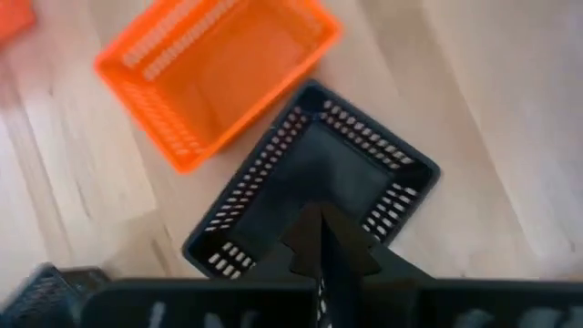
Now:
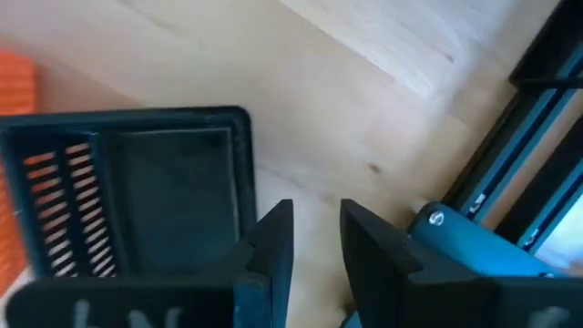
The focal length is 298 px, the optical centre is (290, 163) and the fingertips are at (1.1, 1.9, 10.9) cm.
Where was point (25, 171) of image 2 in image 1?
[290, 111]
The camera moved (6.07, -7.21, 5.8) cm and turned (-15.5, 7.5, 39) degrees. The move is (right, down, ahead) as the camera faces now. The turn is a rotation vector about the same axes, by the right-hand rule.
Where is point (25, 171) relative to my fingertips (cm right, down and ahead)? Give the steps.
Same point in image 1: (290, 111)
Lens distortion: small
Corrected for the turn = (290, 111) rotated by (15.5, -7.5, -39) degrees = (187, 53)
Disparity in x = 187 − 25 = 162 px
Pixels from centre = 187 − 290 = -103 px
Depth = (focal length × move right − pixels from centre × move ahead) / disparity = (298 × 6.07 − (-103) × 5.8) / 162 = (1808.86 − (-597.4)) / 162 = 2406.26 / 162 = 14.9 cm
Right of the camera ≈ -13.5 cm
Down from the camera ≈ 0.4 cm
From the fingertips = (right, down, depth) − fingertips = (-13.5, 0.4, 14.9) − (1.1, 1.9, 10.9) = (-14.6, -1.5, 4.0) cm
Is that point where the fingertips would close? no
